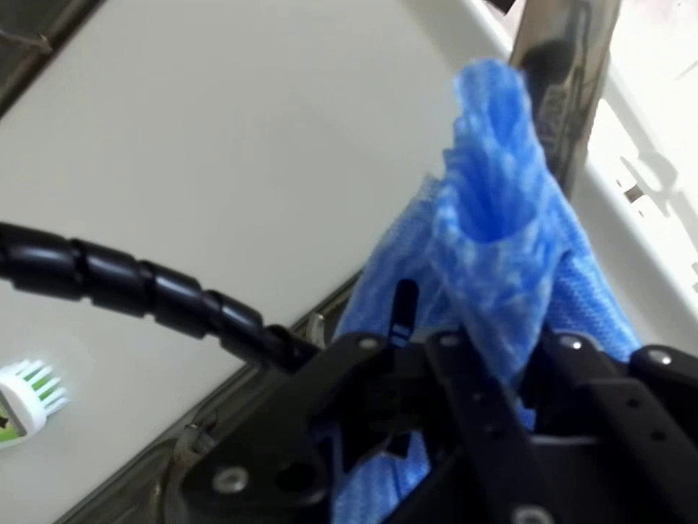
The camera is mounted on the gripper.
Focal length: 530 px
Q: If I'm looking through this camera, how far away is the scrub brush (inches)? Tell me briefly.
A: 11.4 in from the camera.
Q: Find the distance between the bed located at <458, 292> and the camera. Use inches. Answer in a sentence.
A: I can't answer that: there isn't a bed in the photo.
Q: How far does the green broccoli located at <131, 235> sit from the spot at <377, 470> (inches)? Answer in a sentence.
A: I don't see the green broccoli anywhere in the frame.
